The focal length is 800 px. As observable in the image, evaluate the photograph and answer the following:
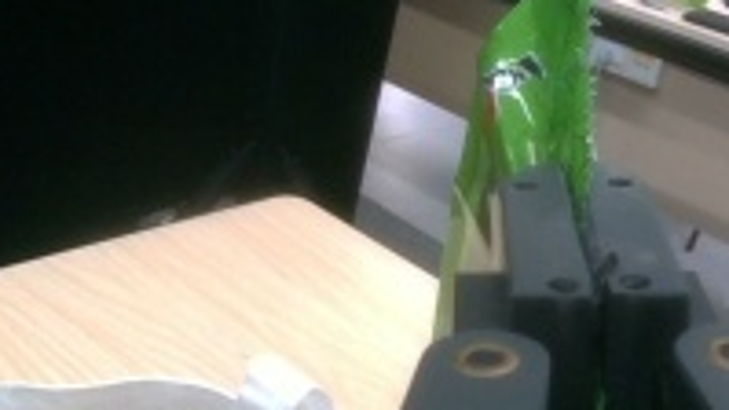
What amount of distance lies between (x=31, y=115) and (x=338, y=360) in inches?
37.34

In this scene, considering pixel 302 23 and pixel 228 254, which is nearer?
pixel 228 254

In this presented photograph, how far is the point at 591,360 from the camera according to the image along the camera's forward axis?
0.256 feet

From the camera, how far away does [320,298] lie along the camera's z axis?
0.671 m

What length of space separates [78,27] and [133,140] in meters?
0.245

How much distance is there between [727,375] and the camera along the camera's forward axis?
0.210ft

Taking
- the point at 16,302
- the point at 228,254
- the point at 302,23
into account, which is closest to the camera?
the point at 16,302

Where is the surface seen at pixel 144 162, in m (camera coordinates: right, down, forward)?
(-0.399, -0.080, 1.565)

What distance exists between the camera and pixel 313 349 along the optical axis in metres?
0.608

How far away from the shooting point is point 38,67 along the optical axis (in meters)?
1.332

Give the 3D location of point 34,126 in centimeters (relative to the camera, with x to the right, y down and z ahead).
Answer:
(-52.0, -12.8, 137.4)

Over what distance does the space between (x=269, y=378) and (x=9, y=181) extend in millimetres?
1214

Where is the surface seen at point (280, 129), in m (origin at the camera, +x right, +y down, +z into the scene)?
(-0.168, -0.158, 1.714)

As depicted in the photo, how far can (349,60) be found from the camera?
5.086ft

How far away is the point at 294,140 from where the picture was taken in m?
1.702

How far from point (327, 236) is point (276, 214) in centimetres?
6.0

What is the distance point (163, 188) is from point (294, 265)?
0.970m

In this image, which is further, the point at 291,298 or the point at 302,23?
the point at 302,23

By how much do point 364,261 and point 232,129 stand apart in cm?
100.7

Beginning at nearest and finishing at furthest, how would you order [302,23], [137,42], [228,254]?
1. [228,254]
2. [137,42]
3. [302,23]

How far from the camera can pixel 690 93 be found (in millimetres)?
1559

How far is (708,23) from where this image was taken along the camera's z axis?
1.550 metres

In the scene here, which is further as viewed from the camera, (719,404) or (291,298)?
(291,298)
